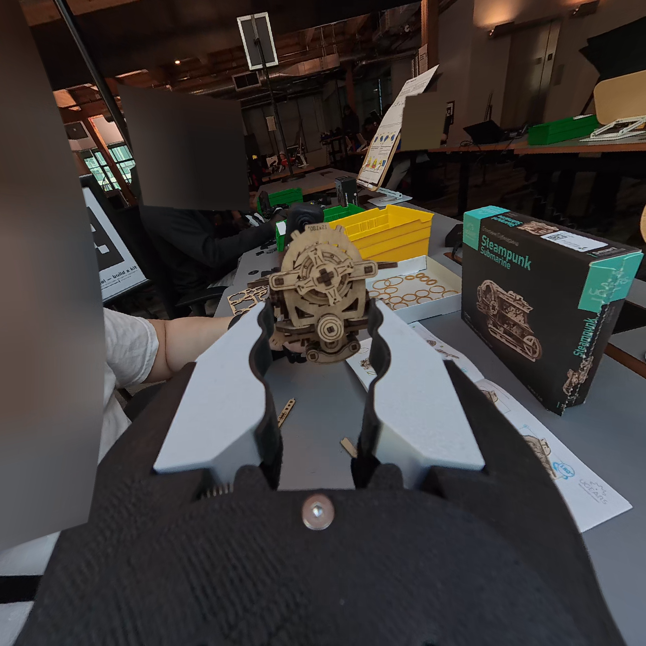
What is the depth value of the wooden model located at x=321, y=290?
(A) 20.7 cm
(B) 12.3 cm
Answer: (B)
What is the depth value of point x=598, y=640?
(A) 6.7 cm
(B) 11.3 cm
(C) 4.0 cm
Answer: (C)
What is the depth value of point x=306, y=316?
(A) 30.2 cm
(B) 14.0 cm
Answer: (B)
What is the depth value of point x=377, y=238?
(A) 59.5 cm
(B) 35.9 cm
Answer: (A)
What is the depth value of point x=139, y=22?
(A) 709.8 cm
(B) 358.3 cm
Answer: (B)
